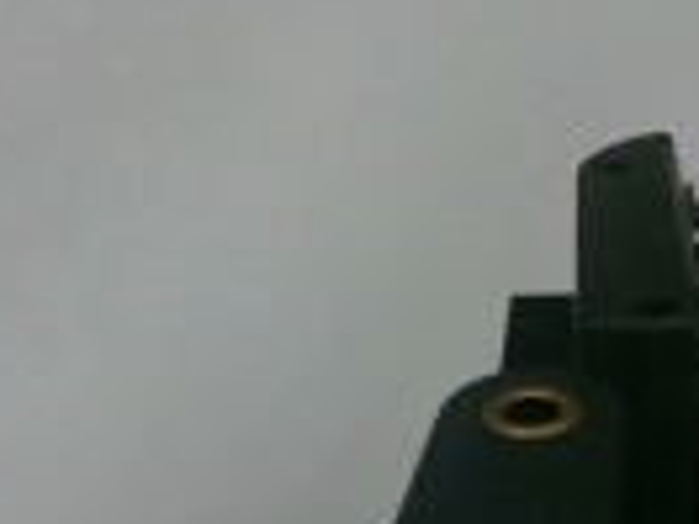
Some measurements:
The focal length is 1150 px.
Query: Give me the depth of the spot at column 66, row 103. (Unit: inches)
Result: 12.0 in
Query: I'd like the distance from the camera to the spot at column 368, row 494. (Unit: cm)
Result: 23.7 cm
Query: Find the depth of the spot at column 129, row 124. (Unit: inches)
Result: 11.8 in
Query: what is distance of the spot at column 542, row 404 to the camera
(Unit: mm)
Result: 77 mm
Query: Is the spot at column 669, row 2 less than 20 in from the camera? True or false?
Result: true
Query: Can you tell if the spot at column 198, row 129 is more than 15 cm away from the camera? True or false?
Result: true
